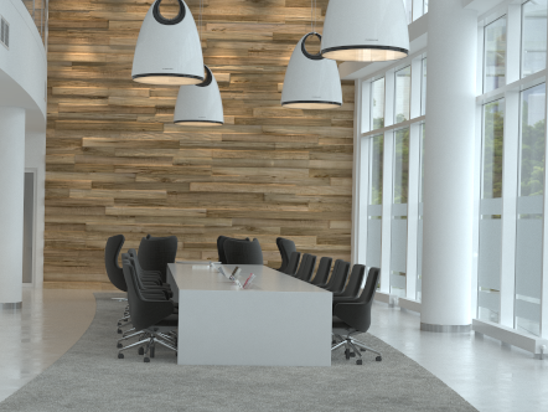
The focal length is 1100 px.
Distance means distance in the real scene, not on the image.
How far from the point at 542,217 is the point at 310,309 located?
10.9ft

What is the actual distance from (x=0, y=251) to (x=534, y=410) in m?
10.0

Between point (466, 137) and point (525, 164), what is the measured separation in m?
1.22

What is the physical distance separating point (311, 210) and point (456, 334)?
7.91 metres

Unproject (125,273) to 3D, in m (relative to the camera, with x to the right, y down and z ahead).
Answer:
(-1.47, 0.67, 10.85)

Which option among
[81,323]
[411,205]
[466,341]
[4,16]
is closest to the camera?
[4,16]

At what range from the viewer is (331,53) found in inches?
432

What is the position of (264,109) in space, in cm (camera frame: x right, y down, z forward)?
(-20, -192, 2206)

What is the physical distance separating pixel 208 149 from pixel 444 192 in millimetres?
8091

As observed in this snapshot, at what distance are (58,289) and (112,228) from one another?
63.0 inches

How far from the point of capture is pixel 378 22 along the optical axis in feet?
34.9

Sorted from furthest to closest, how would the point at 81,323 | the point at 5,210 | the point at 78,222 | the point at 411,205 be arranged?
the point at 78,222 > the point at 411,205 > the point at 5,210 > the point at 81,323

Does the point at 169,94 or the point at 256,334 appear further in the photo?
the point at 169,94

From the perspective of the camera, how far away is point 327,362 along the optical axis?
1078 centimetres

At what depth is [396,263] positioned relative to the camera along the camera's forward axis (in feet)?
65.5

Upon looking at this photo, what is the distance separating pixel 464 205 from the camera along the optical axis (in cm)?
1479

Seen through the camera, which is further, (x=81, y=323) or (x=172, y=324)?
(x=81, y=323)

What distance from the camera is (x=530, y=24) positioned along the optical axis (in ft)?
45.1

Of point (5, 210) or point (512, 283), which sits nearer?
point (512, 283)

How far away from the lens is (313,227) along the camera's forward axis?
870 inches

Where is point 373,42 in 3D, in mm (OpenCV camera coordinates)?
(944, -1552, 10612)

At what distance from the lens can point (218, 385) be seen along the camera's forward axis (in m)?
9.32

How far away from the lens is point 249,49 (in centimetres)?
2204
